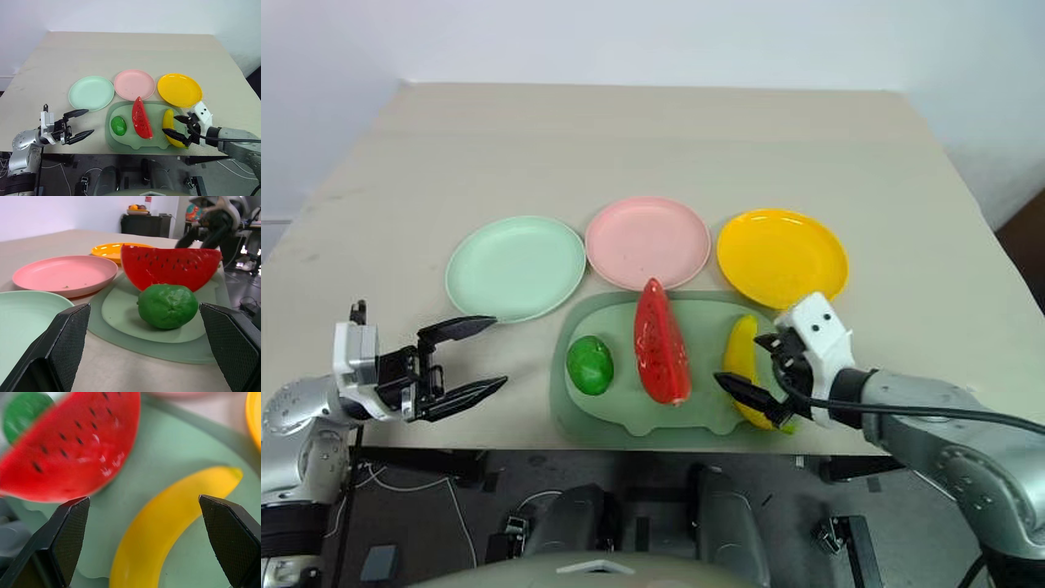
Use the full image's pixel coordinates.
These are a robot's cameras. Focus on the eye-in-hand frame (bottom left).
Is point column 44, row 472 less than 21 centimeters out from the lens?
yes
I'd like the distance from the camera to point column 111, row 416.
14.9 centimeters
What is the true 3D distance from point column 126, row 502 to point column 44, row 472?
7.5 centimeters
